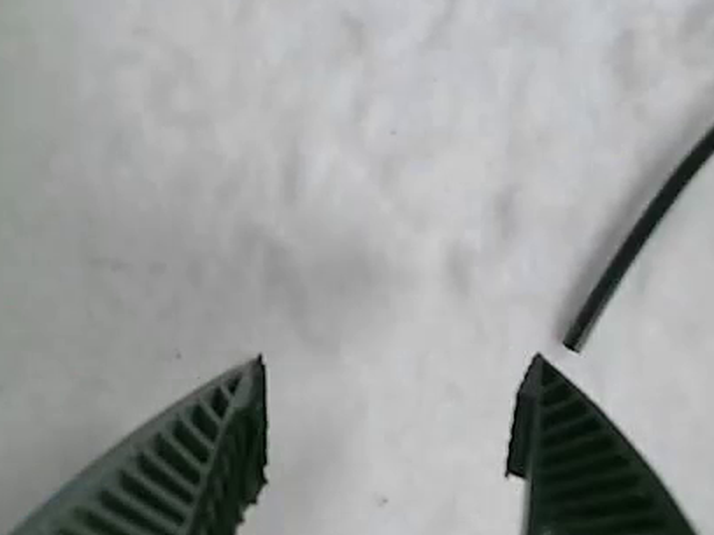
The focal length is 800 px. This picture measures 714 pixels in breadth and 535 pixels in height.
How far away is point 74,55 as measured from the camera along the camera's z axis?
0.149 metres

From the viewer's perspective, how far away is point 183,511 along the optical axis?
0.309 feet

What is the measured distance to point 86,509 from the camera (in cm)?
9.2

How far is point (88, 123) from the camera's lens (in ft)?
0.489

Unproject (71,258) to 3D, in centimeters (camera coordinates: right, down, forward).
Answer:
(-5.5, -0.2, 14.9)

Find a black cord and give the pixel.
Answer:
[656,213]

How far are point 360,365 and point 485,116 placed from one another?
0.170 feet

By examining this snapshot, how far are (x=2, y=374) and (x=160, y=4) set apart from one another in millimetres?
77

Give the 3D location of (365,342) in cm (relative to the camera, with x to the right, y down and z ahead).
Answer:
(0.2, 1.4, 14.9)

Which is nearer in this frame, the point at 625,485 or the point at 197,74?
the point at 625,485

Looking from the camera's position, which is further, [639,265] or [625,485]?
[639,265]

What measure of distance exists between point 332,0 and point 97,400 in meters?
0.088

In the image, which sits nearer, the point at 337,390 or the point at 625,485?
the point at 625,485

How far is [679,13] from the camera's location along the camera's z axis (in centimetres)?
15.0

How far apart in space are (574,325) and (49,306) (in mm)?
97

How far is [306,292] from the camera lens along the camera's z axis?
0.149 meters

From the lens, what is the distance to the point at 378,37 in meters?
0.149

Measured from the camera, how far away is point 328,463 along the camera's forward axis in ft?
0.487
